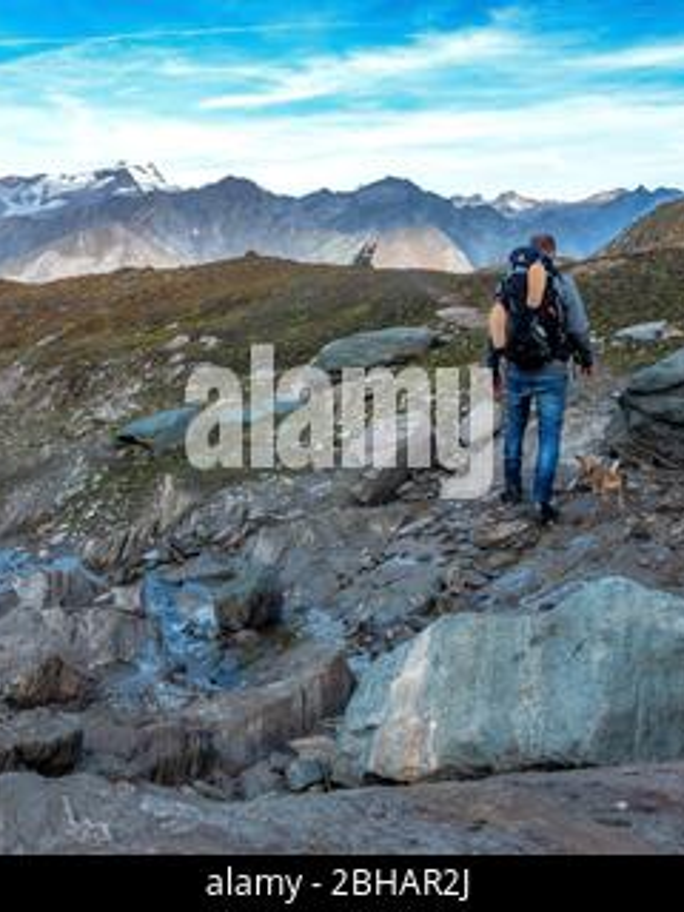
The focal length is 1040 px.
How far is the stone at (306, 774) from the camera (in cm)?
875.0
